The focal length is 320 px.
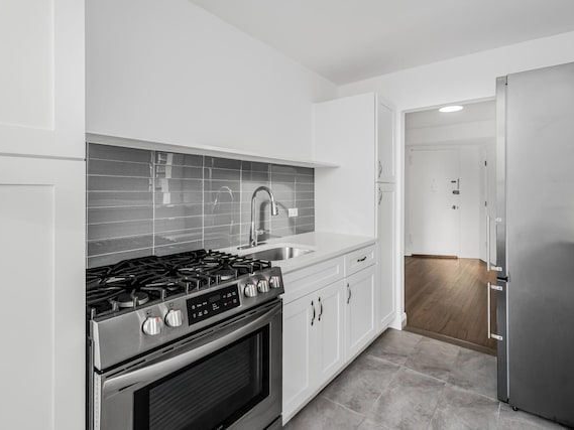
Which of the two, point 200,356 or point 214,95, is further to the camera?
point 214,95

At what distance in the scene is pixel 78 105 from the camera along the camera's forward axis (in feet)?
2.90

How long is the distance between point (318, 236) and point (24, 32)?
2159mm

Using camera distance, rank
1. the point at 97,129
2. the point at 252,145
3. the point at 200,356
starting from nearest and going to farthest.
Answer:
the point at 200,356, the point at 97,129, the point at 252,145

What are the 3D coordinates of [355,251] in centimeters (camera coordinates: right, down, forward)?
(49, 26, 224)

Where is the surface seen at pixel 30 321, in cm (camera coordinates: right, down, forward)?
(-64, 27, 82)

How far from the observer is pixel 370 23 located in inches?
81.1

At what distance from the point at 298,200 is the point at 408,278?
2.61 metres

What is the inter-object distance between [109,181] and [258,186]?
1.02m

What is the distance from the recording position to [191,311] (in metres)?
1.11

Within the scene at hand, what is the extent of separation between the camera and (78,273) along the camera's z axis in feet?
2.94

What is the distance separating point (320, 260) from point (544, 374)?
1.35 meters

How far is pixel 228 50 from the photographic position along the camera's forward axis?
212 cm

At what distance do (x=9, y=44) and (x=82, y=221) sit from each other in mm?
445

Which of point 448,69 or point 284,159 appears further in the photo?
point 448,69

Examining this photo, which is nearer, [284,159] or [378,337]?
[284,159]

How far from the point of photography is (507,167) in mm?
1741

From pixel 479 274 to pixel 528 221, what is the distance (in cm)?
334

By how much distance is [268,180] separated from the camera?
7.96 ft

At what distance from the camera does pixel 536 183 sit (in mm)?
1662

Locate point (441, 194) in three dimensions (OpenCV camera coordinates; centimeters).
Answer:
(286, -37, 576)

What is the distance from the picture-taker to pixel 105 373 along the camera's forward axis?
3.03 feet

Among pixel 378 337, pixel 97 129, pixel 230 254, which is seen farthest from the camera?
pixel 378 337
